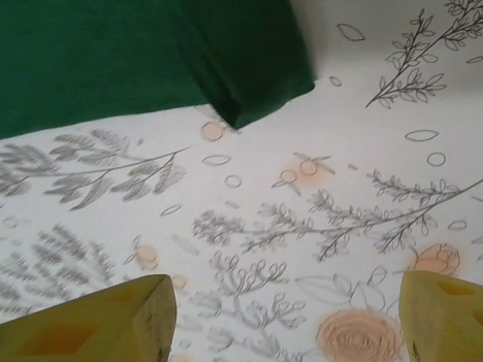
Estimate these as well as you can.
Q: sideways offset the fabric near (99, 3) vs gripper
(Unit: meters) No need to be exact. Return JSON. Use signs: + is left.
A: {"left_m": 0.07}
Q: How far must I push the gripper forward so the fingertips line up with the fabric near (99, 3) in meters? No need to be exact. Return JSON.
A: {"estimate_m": 0.08}
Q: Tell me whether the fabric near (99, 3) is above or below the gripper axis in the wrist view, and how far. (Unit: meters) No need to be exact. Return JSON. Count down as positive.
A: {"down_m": -0.05}
